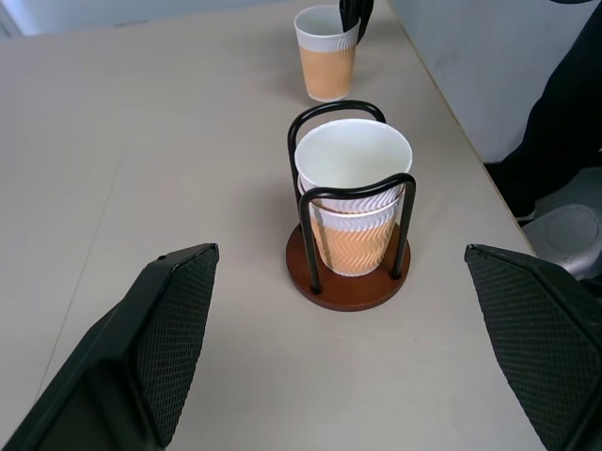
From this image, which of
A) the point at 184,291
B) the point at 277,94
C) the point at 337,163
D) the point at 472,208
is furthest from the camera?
the point at 277,94

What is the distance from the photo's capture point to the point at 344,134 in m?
0.254

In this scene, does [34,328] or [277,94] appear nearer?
[34,328]

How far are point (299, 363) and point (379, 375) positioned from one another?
2.21 inches

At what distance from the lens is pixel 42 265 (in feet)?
1.095

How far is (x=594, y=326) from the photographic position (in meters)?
0.062

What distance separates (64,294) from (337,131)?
10.48 inches

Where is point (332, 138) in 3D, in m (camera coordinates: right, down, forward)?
(0.022, -0.060, 0.252)

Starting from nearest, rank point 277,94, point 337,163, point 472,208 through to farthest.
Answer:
point 337,163
point 472,208
point 277,94

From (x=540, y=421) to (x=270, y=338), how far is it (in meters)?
0.216

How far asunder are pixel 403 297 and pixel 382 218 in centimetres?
8.5

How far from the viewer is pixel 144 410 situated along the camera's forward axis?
2.53 inches

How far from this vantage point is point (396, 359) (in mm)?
261

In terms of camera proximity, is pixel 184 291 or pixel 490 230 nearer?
pixel 184 291

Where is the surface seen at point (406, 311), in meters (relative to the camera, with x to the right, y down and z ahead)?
(0.080, 0.065, 0.280)

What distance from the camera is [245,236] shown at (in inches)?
12.86

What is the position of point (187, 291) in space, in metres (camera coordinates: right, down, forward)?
(-0.025, 0.014, 0.081)

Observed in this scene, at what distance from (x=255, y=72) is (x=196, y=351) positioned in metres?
0.455

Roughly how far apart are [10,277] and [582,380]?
16.07 inches

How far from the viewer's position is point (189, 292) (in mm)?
82

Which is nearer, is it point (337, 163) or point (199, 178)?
point (337, 163)

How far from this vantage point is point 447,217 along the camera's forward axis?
32.7cm

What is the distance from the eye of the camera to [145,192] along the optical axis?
14.80 inches
